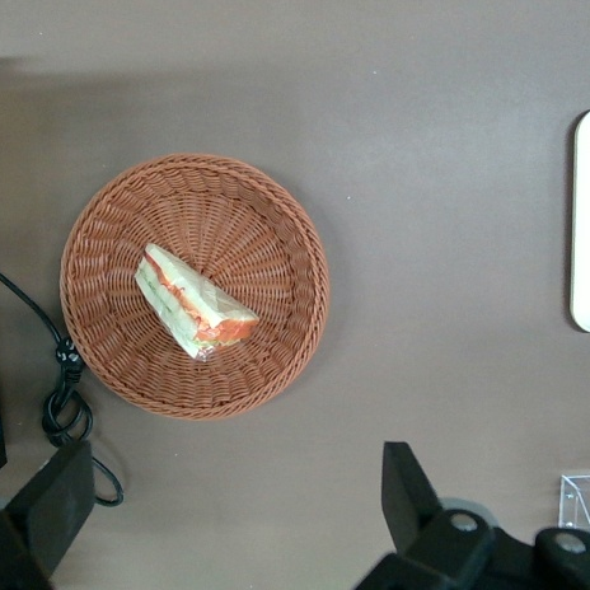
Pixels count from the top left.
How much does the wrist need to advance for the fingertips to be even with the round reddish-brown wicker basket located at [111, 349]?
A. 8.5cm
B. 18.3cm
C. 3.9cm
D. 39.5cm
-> D.
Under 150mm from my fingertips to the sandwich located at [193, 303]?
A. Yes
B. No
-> B.
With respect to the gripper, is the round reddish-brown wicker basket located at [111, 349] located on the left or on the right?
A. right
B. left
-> B.
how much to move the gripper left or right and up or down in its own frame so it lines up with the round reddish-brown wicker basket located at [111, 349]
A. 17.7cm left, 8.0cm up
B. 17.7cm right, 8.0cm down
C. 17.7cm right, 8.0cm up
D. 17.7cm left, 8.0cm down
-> D.
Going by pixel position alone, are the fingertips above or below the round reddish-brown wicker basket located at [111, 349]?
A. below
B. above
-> A.
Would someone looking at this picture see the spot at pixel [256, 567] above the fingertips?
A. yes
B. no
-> B.
